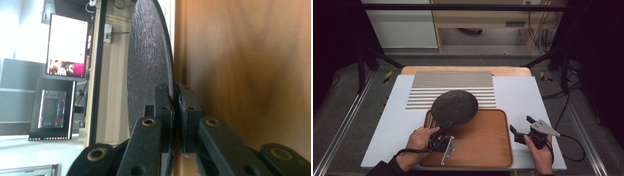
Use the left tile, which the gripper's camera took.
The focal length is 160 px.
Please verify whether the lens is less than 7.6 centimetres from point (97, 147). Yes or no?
yes
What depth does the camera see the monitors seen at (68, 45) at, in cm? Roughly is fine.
About 161 centimetres.
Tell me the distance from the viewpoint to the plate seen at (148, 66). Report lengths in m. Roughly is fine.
Looks like 0.19 metres.
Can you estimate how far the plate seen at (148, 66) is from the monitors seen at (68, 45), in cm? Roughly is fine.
About 172 centimetres, straight-line.
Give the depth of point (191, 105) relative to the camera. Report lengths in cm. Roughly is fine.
It's about 8 centimetres away.
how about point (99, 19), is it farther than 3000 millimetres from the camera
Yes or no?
no
